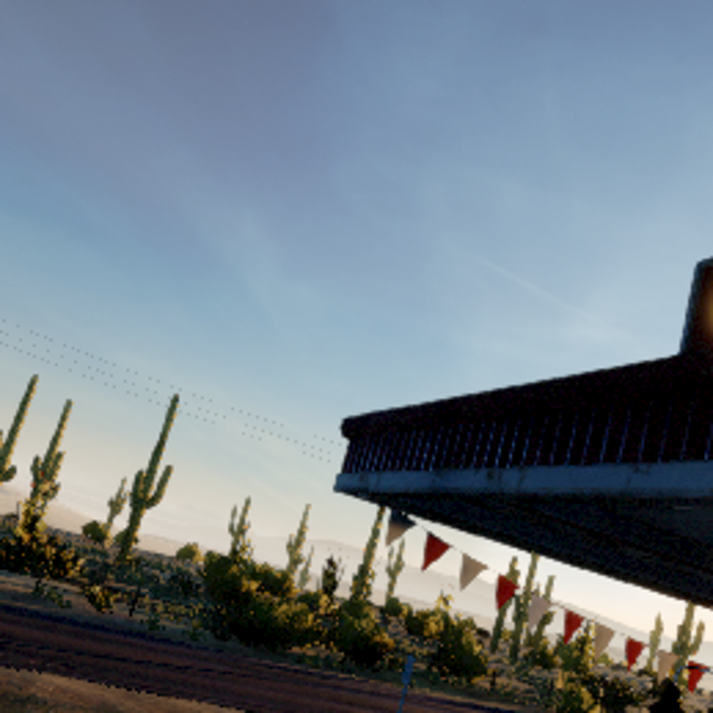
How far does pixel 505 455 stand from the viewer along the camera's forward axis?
21.1 feet

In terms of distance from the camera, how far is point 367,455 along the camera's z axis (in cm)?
890

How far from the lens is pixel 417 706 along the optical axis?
23.6 m

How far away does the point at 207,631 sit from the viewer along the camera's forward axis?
28.7 m

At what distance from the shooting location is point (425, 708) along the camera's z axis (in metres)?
23.4

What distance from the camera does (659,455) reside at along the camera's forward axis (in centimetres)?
487
